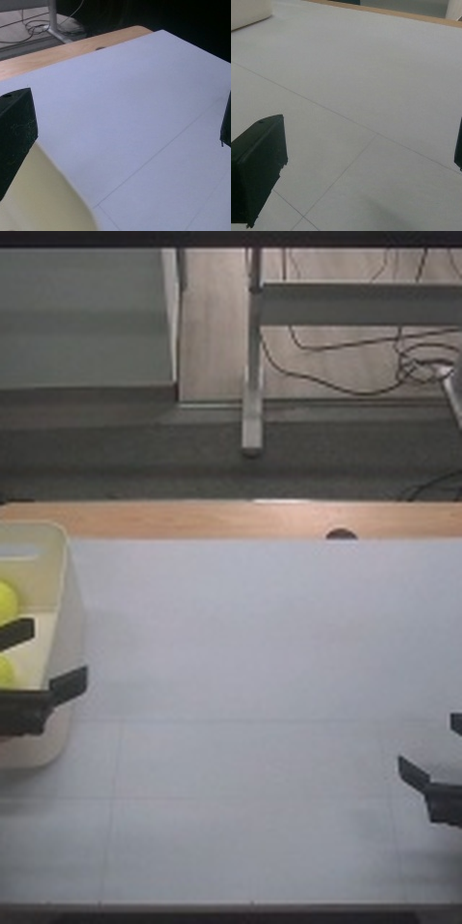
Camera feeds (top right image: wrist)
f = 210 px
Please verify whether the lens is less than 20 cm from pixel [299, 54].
No.
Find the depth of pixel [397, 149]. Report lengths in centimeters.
Depth: 17.8 cm.
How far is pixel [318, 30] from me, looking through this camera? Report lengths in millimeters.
391 mm, roughly.
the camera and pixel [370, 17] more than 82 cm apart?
No.
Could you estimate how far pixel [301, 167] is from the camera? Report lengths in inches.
It's about 6.7 in away.
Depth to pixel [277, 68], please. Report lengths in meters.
It's roughly 0.292 m from the lens.
